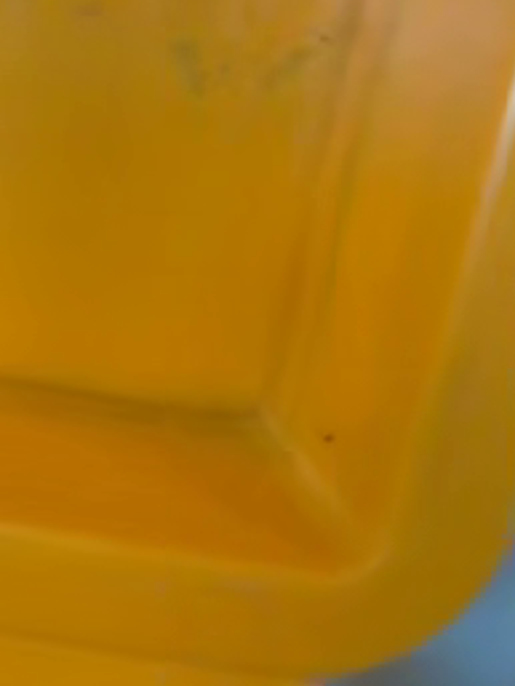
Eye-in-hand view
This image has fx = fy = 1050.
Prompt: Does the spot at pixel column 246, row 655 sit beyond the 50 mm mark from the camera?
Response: yes

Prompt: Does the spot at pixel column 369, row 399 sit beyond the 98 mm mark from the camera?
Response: yes

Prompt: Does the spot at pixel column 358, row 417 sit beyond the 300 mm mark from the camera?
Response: no

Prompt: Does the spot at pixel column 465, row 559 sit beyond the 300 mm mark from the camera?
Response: no

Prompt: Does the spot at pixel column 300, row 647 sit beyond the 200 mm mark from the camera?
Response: no

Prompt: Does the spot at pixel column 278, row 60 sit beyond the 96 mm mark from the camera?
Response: yes

